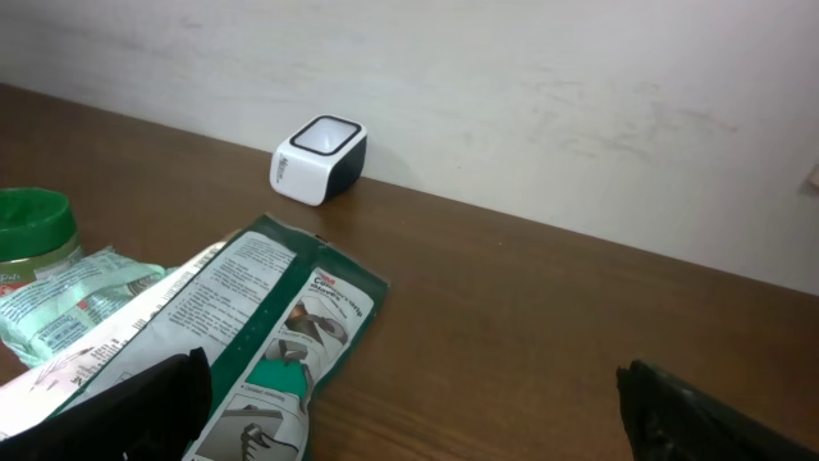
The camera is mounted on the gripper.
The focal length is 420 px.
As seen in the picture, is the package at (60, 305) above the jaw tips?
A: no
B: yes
B
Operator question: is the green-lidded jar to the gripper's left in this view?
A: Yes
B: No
A
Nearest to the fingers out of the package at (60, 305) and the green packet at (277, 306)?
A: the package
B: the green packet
B
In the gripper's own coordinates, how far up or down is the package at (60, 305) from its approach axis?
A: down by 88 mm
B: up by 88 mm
A
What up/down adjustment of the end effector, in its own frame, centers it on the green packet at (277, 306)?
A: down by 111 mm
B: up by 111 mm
A
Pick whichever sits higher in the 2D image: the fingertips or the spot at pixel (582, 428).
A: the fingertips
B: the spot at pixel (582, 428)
A
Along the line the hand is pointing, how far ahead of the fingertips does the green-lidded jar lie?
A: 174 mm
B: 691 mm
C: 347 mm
A
